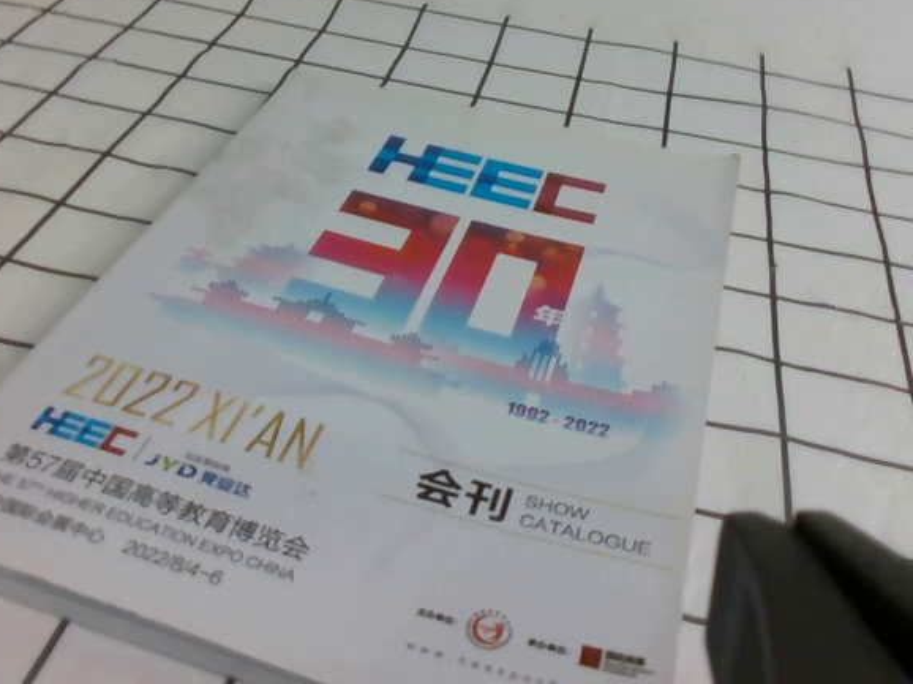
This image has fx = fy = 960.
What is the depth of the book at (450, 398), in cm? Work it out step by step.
Physical size ≈ 21.5 cm
Endpoints: (38, 345), (702, 431)
Size in the image = √((702 − 38)² + (431 − 345)²) = 670 px
Depth = focal length × physical size / size in the image = 960 × 21.5 / 670 = 30.8 cm
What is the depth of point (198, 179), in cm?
39.3
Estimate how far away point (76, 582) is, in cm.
25.1
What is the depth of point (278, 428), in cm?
29.4
